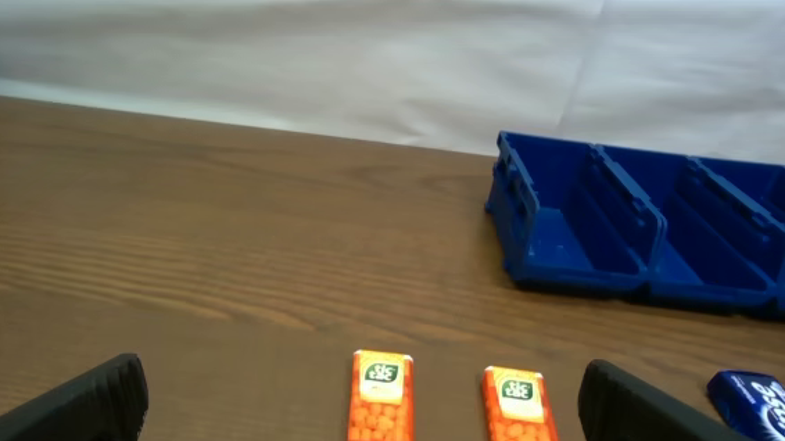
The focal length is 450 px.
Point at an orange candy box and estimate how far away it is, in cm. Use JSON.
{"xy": [380, 418], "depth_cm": 25.6}
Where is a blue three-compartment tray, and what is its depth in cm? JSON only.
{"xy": [660, 226], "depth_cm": 34.0}
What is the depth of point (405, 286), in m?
0.372
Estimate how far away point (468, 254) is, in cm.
41.8
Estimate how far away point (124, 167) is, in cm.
49.8
